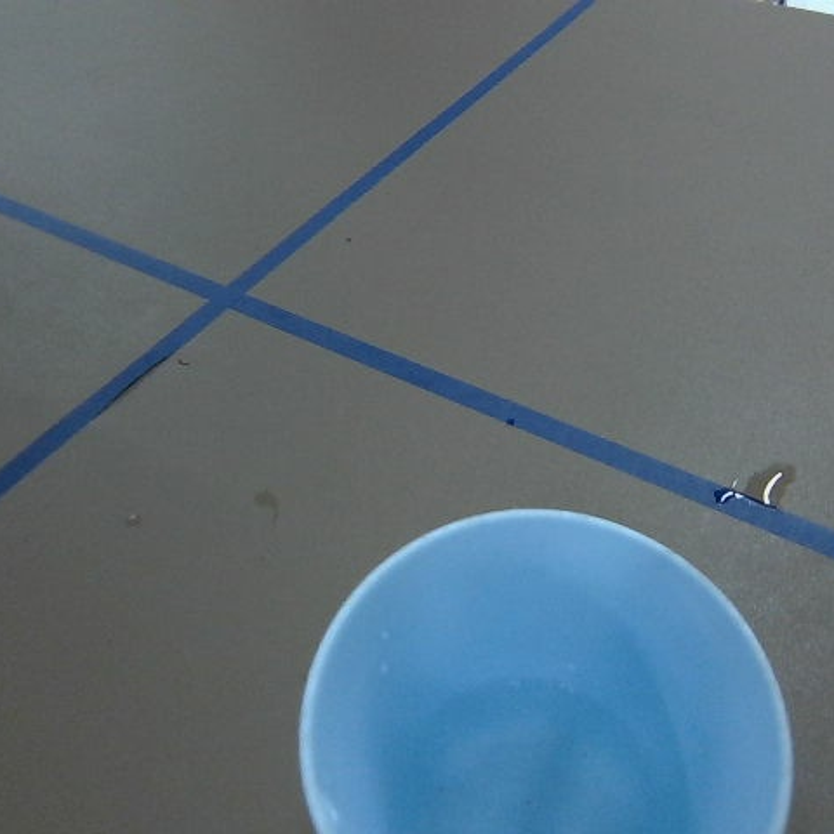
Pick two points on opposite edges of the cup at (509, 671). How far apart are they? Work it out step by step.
Actual size ≈ 8.0 cm
Edges: (311, 671), (770, 671)
Apparent size = 770 - 311 = 459 px
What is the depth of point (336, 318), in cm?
32.2
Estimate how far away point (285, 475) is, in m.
0.270
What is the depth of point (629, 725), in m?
0.183
